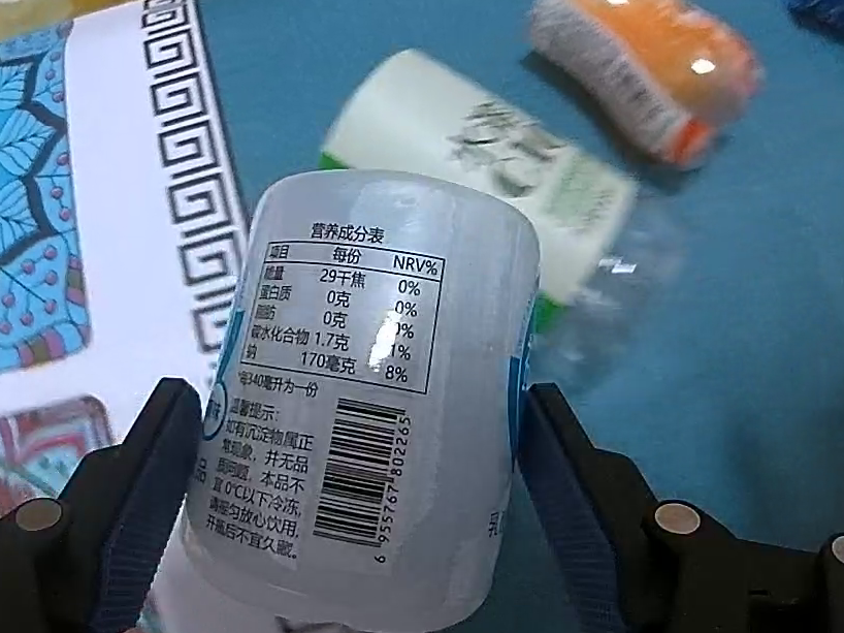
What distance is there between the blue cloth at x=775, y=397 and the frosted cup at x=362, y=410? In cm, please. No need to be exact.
approx. 20cm
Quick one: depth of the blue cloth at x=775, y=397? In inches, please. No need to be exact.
approx. 8in
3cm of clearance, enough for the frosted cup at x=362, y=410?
nope
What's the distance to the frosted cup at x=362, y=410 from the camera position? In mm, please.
approx. 86mm
